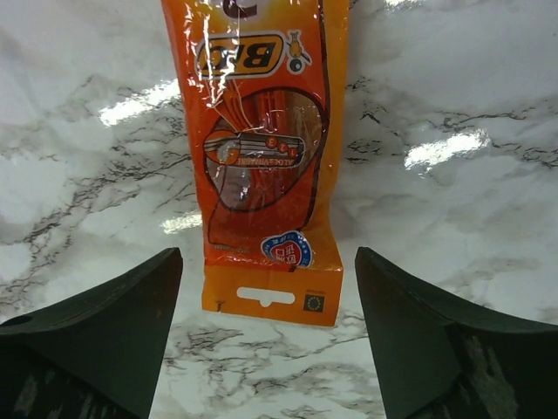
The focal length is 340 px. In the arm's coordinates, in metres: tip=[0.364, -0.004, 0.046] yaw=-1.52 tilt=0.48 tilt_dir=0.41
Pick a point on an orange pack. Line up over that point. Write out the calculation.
Orange pack: pixel (260, 65)
Going straight down, the gripper lands at: (270, 247)
Error right in the image ≈ -0.001 m
Error up in the image ≈ 0.077 m
Image right, in the arm's axes = (cos(yaw), sin(yaw)) = (cos(-1.52), sin(-1.52)) = (0.051, -0.999)
Image up, in the arm's axes = (-sin(yaw), cos(yaw)) = (0.999, 0.051)
Move = error right × image right + error up × image up = -0.001 × (0.051, -0.999) + 0.077 × (0.999, 0.051) = (0.077, 0.005) m
Target = tip + move = (0.364, -0.004) + (0.077, 0.005) = (0.441, 0.001) m
Distance to move = √(0.077² + 0.005²) = 0.077 m
Already lined up (within 0.02 m)? 0.077 ≥ 0.02, so no
